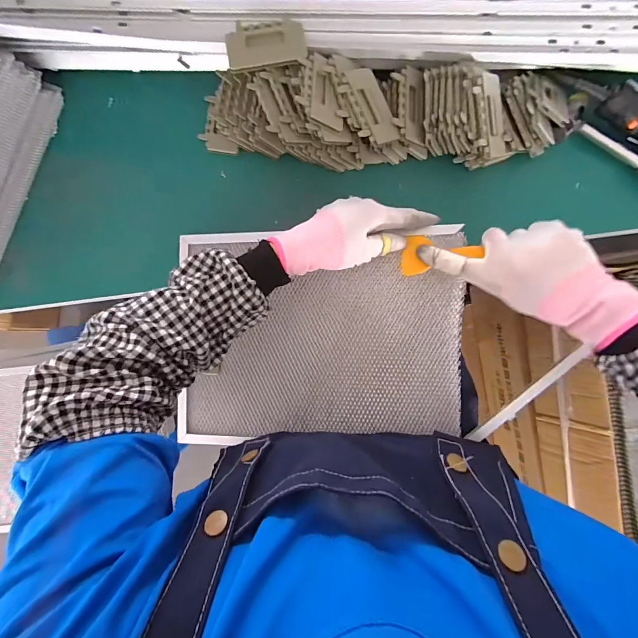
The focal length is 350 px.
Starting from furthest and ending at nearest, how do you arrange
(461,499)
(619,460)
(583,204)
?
(619,460) → (583,204) → (461,499)

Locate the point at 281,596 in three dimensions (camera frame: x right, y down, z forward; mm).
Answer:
(-19, 145, 183)

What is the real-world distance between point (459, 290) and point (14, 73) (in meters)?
0.567

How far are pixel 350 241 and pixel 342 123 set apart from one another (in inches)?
5.36

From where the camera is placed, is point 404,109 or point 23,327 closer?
point 404,109

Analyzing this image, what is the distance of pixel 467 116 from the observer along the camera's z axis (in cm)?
38.3

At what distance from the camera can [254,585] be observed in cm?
18.5

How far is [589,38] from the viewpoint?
1.240 feet

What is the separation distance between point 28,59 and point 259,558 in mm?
580

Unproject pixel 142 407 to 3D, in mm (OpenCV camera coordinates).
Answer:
(-145, 73, 290)

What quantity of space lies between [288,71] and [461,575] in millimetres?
473

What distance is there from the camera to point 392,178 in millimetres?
456

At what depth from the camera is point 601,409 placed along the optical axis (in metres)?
0.529

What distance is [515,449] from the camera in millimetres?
752

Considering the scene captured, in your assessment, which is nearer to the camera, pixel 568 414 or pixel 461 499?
pixel 461 499

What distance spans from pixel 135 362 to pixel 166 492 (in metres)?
0.107

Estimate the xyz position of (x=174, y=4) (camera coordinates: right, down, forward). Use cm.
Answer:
(-15.9, -34.7, 38.8)

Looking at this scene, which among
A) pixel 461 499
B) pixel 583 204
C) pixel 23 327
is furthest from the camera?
pixel 23 327

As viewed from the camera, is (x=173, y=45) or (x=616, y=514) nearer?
(x=173, y=45)

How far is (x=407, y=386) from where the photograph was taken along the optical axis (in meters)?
0.436

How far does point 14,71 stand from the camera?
0.404 meters

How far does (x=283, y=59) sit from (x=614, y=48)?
13.96 inches

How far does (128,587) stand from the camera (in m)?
0.184
